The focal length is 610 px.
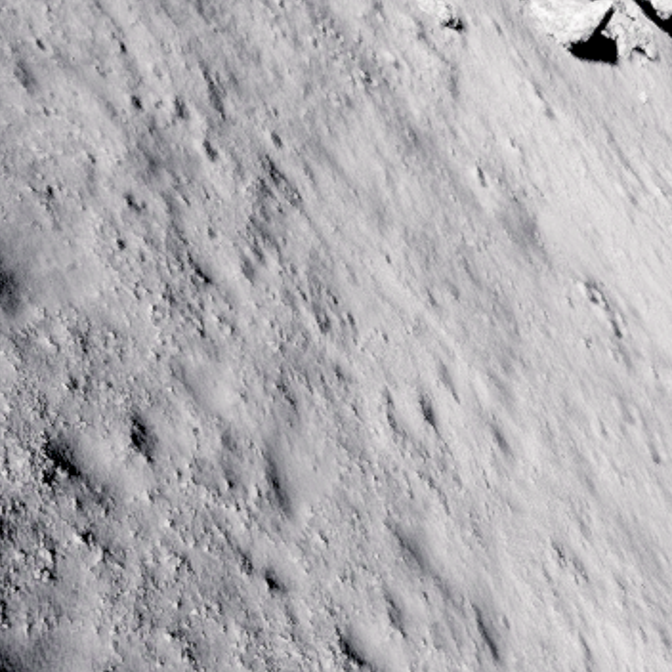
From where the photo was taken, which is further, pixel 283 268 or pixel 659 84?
pixel 659 84

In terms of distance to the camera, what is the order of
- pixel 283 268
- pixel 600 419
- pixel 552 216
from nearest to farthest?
pixel 283 268
pixel 600 419
pixel 552 216

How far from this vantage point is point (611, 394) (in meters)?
15.8

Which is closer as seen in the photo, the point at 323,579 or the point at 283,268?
the point at 323,579

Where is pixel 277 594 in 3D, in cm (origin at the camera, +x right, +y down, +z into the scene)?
(-69, 308, 681)

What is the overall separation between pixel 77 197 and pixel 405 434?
244 inches

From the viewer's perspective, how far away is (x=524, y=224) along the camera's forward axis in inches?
737

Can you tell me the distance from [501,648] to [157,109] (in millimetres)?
10512

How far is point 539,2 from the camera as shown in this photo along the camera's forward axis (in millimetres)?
31979

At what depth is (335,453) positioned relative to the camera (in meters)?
8.98

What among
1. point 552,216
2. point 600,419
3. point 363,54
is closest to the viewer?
point 600,419

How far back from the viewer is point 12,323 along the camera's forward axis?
6.56 meters

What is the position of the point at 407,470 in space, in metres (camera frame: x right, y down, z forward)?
(1.16, 2.26, 9.89)

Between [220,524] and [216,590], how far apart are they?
0.82 meters

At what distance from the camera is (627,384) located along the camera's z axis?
1651cm

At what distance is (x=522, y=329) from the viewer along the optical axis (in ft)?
50.0

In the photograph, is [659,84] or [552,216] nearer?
[552,216]

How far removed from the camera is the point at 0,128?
8247 mm

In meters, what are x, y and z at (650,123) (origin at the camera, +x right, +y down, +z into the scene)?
(15.29, -10.03, 33.37)

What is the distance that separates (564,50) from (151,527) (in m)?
31.8

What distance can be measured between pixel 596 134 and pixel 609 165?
6.65 ft

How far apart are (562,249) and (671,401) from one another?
17.5 feet

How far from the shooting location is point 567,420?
14.0m
